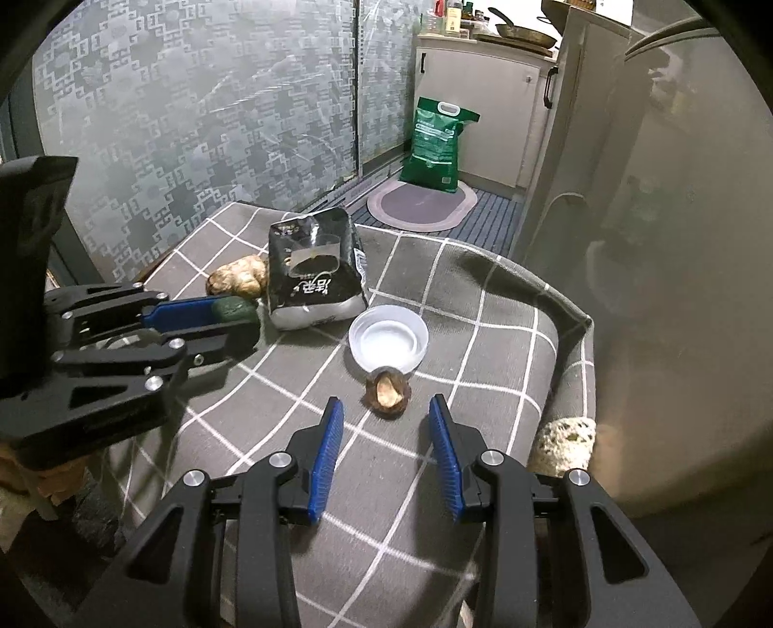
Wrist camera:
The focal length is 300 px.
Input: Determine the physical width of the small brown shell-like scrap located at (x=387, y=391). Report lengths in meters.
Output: Approximately 0.021 meters.
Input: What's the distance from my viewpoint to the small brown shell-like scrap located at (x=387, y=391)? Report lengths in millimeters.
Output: Somewhere near 131 millimeters.
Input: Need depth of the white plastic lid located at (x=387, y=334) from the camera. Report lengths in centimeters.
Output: Close to 16.0 centimeters.
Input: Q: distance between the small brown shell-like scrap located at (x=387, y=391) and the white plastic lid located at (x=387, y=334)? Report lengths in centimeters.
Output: Somewhere around 3.9 centimeters.
